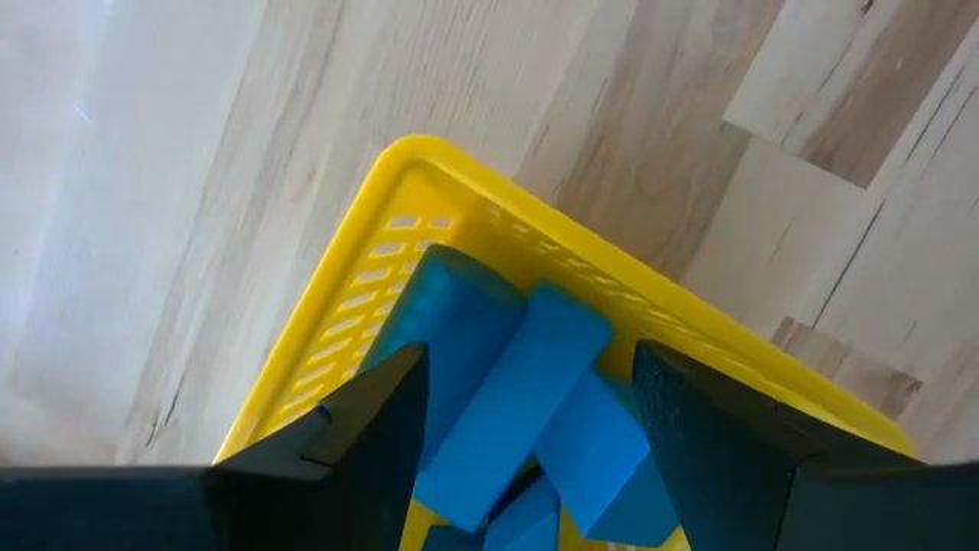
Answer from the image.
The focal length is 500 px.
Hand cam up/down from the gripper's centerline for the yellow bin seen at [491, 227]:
Up
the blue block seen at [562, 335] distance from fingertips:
20 mm
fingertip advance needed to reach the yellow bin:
44 mm
